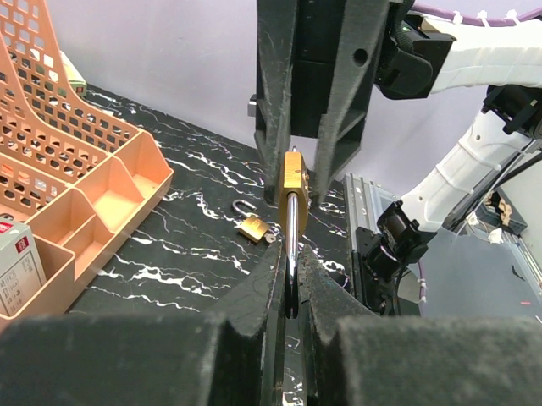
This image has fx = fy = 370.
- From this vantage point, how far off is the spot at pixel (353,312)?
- It's about 3.1 in away.
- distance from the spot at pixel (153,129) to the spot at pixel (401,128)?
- ~20.8 in
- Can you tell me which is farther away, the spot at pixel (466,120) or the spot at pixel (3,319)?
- That would be the spot at pixel (466,120).
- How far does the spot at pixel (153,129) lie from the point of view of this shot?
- The camera is 29.0 in from the spot at pixel (153,129).
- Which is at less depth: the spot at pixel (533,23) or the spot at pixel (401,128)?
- The spot at pixel (533,23), I think.
